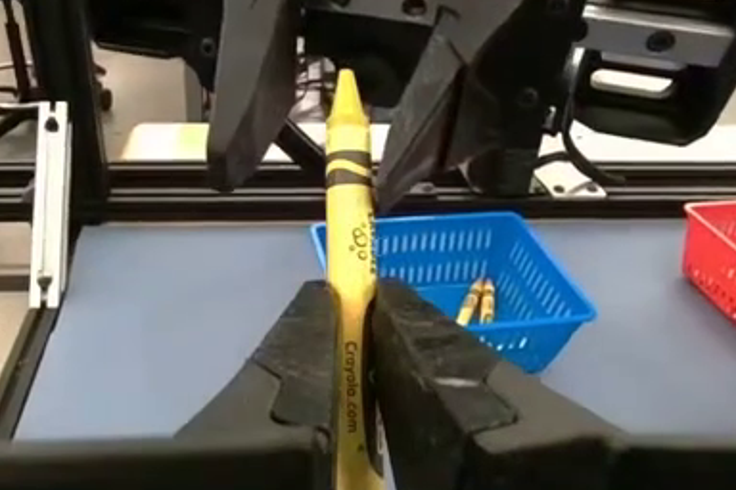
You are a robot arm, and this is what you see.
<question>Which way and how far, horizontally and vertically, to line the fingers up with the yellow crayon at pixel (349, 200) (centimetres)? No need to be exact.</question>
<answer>left: 0, then up: 2</answer>
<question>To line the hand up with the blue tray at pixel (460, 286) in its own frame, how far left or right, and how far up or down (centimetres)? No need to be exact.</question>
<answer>right: 11, then down: 16</answer>
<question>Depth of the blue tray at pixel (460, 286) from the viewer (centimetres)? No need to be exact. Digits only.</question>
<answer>46</answer>
